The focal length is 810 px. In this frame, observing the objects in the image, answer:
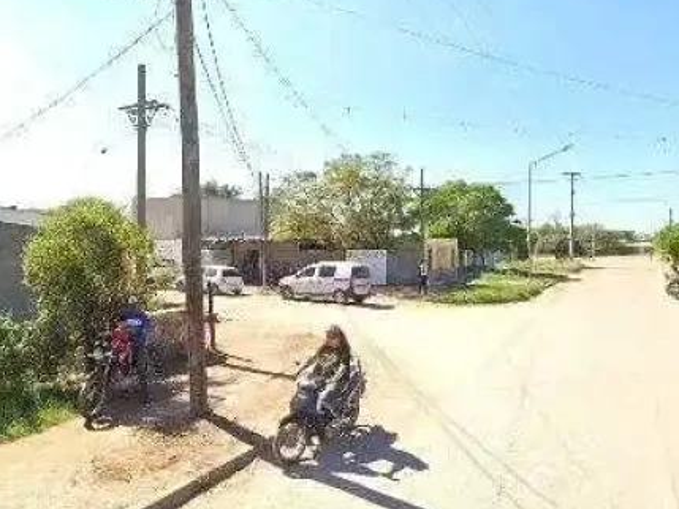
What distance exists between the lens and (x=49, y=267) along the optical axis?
11710mm

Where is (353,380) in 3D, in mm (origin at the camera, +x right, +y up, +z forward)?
(176, -1552, 10004)

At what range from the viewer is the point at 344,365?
9.84 m

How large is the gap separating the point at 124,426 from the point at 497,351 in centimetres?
1013

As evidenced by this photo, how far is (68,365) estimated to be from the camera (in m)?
11.9

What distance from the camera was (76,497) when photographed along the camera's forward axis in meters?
7.23

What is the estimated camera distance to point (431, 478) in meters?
8.16

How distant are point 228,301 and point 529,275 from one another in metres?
27.1

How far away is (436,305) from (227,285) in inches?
402

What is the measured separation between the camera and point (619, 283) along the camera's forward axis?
47885 millimetres

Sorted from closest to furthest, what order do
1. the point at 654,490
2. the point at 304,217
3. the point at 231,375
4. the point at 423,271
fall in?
1. the point at 654,490
2. the point at 231,375
3. the point at 423,271
4. the point at 304,217

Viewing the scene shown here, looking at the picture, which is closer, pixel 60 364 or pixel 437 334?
pixel 60 364

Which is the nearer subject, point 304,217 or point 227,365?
point 227,365

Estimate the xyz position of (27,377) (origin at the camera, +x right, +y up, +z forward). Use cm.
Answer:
(-426, -167, 1105)

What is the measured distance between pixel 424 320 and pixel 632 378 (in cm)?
1164

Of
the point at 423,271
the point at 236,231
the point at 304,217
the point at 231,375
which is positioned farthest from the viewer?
the point at 236,231

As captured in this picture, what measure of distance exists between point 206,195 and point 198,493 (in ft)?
199

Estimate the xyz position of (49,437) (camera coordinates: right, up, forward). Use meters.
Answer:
(-3.31, -2.09, 9.27)

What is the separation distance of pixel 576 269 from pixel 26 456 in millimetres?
65346

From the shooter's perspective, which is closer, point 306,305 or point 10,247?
point 10,247

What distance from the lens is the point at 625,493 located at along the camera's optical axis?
7.57 meters

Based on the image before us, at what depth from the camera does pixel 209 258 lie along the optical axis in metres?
45.5

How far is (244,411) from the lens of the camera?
10842 mm
